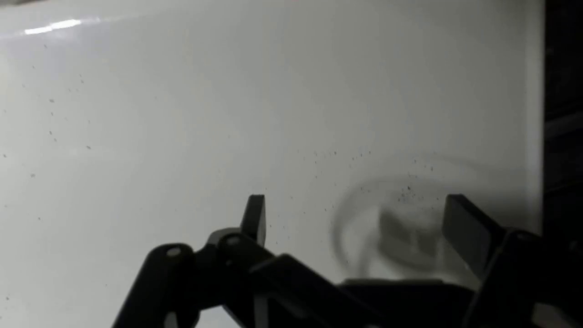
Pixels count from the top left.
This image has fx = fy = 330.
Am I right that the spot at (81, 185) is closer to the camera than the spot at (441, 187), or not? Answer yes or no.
yes
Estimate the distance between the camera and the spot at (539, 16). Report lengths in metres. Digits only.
0.354
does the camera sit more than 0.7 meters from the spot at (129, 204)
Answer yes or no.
no
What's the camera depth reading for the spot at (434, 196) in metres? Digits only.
0.389
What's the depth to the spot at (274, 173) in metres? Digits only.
0.357
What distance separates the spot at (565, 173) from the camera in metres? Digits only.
0.404
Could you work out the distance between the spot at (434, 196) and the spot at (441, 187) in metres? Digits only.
0.012
